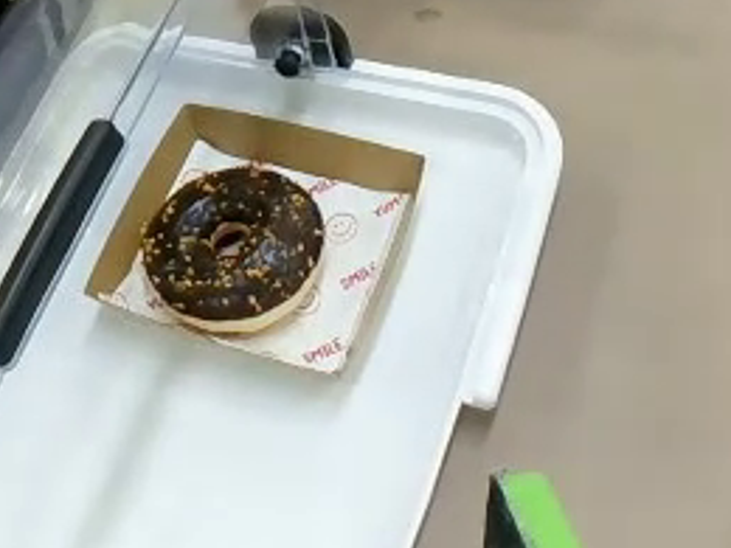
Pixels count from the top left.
For this image, determine the depth of pixel (x=628, y=324).
Answer: 505 millimeters
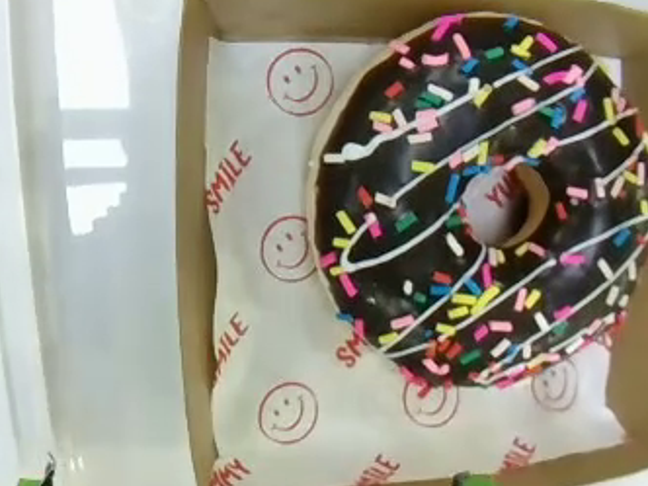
For this image, determine the depth of pixel (x=600, y=215).
Answer: 166 millimeters
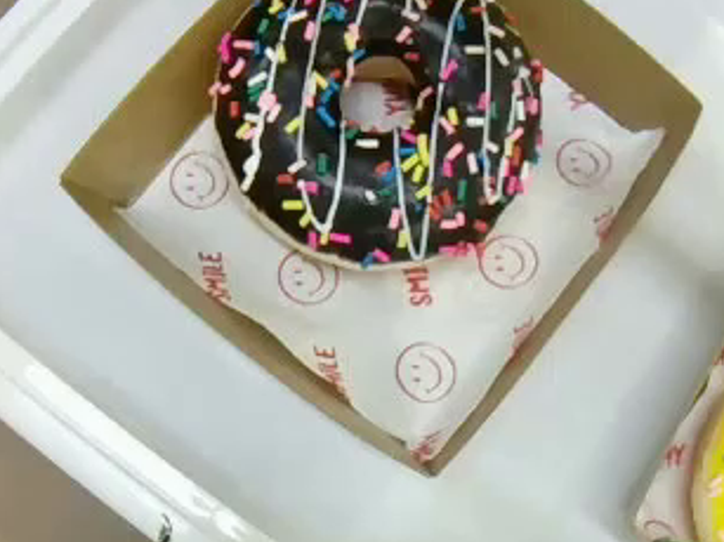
For this image, determine the depth of pixel (x=270, y=437).
Answer: 235 millimeters
